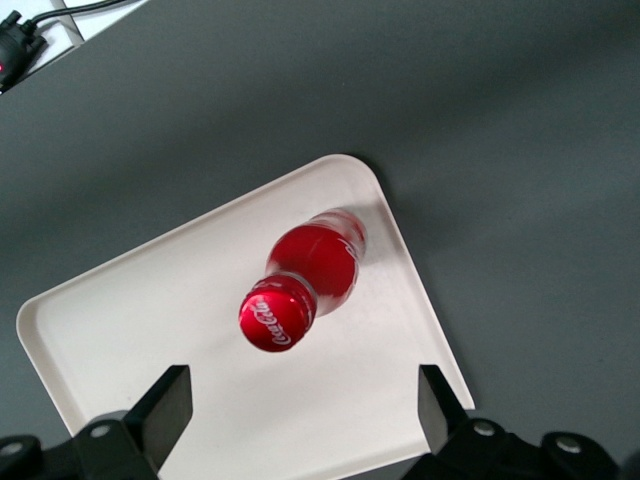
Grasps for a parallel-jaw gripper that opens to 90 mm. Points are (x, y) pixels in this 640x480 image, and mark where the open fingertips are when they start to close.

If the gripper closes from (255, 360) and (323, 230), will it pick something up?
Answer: Yes

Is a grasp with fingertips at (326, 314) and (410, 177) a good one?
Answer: No

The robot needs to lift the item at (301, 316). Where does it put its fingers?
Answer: [[244, 267], [331, 329]]

